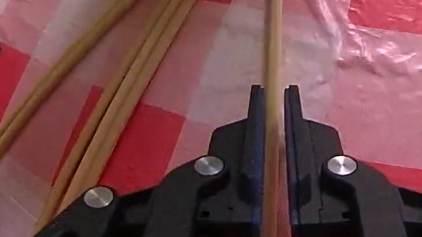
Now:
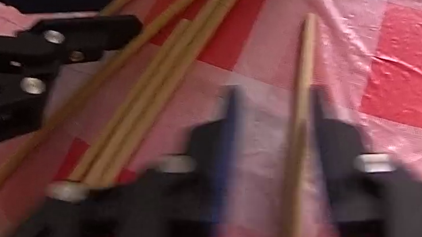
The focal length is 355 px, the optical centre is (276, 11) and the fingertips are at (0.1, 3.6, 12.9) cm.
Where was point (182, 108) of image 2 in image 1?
[189, 40]
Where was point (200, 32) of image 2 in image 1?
out of view
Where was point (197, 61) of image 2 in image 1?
[199, 0]
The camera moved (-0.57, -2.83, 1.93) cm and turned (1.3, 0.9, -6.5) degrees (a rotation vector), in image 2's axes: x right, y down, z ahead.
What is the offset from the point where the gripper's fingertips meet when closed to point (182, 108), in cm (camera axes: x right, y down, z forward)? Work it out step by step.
Match in image 1: (189, 40)
Lens distortion: small
Without the rotation = (189, 40) rotated by (-1.3, -0.9, 6.5) degrees = (180, 38)
Parallax in y = 38 - 108 = -70 px
Pixels from centre = 38 - 11 = 27 px
Depth = (focal length * move down - pixels from centre * move ahead) / parallax = (355 * (-2.83) - 27 * 1.93) / (-70) = (-1004.65 - 52.11) / (-70) = -1056.76 / (-70) = 15.1 cm
Right of the camera: about -4.2 cm
Down from the camera: about 4.4 cm
Offset = (right, down, depth) - fingertips = (-4.2, 4.4, 15.1) - (0.1, 3.6, 12.9) = (-4.3, 0.8, 2.2) cm
Between the fingers? no
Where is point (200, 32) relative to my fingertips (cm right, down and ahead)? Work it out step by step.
Match in image 1: out of view, so can't triangulate
Depth: about 15.9 cm
Right of the camera = (x - centre x) * depth / focal length = (200 - 276) * 15.9 / 355 = -3.4 cm
Down from the camera = (y - centre y) * depth / focal length = (32 - 11) * 15.9 / 355 = 0.9 cm
Offset = (right, down, depth) - fingertips = (-3.4, 0.9, 15.9) - (0.1, 3.6, 12.9) = (-3.5, -2.7, 3.0) cm
Between the fingers? no
